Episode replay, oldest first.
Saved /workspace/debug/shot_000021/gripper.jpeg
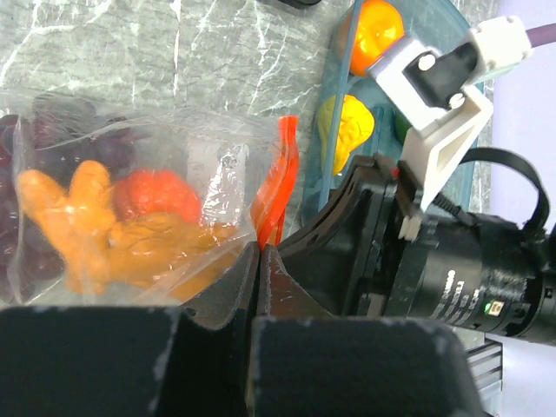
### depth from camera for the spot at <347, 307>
roughly 17.3 cm

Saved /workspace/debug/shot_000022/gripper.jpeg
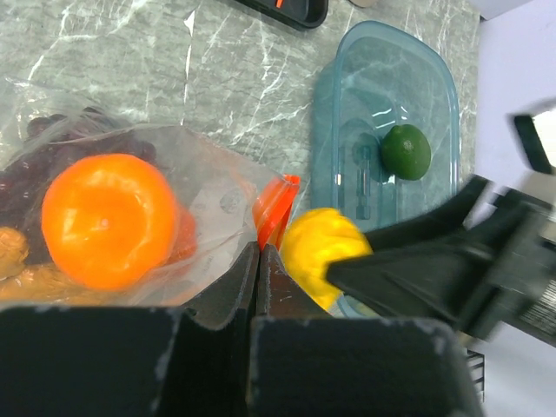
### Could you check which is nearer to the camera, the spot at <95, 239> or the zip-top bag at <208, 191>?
the spot at <95, 239>

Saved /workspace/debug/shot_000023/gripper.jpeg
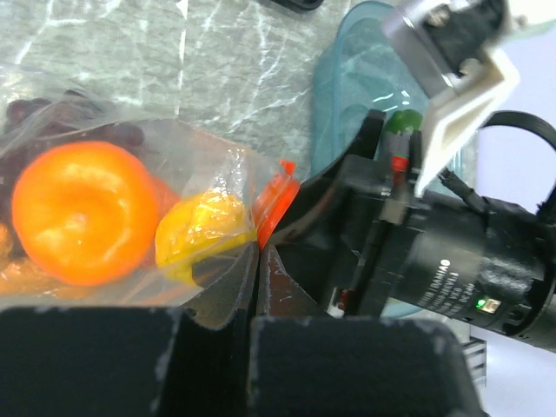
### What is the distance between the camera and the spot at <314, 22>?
roughly 42.9 cm

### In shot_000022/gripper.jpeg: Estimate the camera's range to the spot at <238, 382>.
roughly 6.3 cm

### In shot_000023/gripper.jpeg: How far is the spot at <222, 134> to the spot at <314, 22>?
roughly 20.2 cm

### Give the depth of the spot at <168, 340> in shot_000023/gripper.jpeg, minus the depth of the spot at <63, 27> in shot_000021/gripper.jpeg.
-23.7 cm

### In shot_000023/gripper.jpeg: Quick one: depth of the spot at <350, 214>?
roughly 13.7 cm

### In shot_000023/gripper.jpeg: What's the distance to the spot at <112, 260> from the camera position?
roughly 19.1 cm

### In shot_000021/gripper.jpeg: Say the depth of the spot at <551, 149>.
roughly 59.9 cm

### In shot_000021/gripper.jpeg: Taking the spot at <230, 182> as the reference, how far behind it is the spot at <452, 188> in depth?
roughly 21.9 cm

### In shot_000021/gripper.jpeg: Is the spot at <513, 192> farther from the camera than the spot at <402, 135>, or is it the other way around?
the spot at <513, 192>

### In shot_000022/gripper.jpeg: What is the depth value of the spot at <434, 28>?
roughly 60.6 cm

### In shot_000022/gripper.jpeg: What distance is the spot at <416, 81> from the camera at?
roughly 57.0 cm

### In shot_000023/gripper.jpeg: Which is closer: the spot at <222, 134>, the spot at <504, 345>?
the spot at <222, 134>

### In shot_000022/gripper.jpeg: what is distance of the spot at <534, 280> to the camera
roughly 18.6 cm

